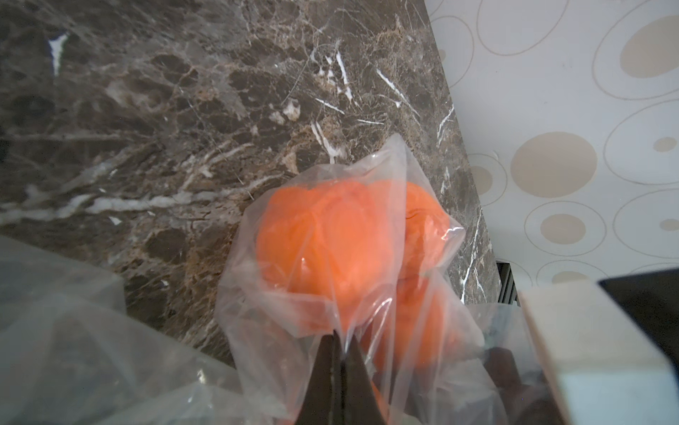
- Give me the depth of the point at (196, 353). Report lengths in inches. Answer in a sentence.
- Seen from the camera, the point at (196, 353) lies at a depth of 4.6 inches.
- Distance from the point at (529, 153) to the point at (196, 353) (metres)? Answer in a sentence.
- The direct distance between the point at (196, 353) and the point at (529, 153) works out to 0.509 metres.
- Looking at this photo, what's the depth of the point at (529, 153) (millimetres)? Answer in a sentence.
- Measured from the camera, the point at (529, 153) is 404 millimetres away.
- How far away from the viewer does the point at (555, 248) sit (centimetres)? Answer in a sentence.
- The camera sees the point at (555, 248) at a depth of 44.3 centimetres.
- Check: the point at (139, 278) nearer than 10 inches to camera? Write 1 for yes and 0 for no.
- 1
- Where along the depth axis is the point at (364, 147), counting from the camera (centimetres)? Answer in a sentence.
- The z-distance from the camera to the point at (364, 147) is 22.0 centimetres.
